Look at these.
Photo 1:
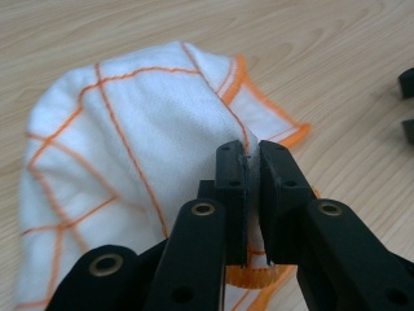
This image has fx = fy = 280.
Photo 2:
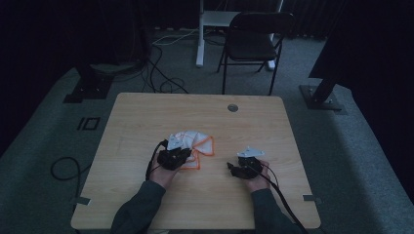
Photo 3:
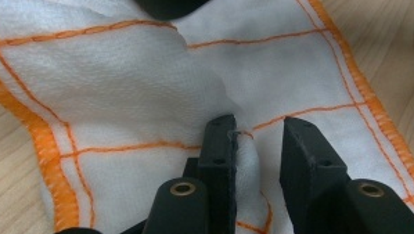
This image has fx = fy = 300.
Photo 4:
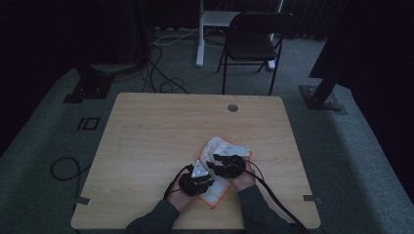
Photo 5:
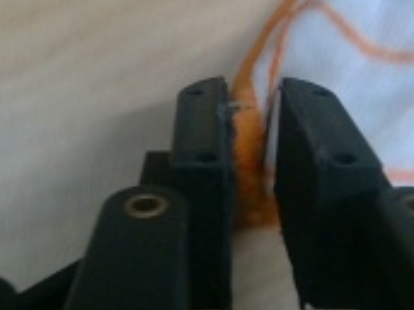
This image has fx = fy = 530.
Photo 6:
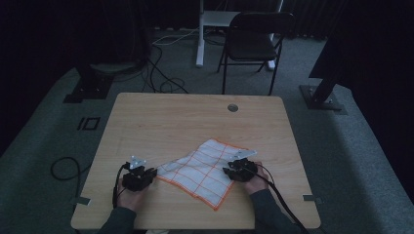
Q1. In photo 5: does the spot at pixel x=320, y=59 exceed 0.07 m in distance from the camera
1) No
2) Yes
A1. 2

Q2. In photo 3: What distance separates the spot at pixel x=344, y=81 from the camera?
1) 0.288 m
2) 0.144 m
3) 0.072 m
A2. 2

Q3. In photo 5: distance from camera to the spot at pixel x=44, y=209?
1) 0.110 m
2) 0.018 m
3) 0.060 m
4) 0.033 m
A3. 1

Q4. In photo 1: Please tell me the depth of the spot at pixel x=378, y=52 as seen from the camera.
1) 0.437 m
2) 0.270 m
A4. 2

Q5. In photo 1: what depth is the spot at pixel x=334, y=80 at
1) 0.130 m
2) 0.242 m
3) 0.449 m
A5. 2

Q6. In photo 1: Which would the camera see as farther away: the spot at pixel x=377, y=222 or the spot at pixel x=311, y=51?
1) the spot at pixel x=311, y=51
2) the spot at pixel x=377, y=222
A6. 1

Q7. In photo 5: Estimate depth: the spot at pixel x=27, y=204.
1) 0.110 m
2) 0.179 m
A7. 1

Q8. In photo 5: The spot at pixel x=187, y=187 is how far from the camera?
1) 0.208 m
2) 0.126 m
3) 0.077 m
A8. 3

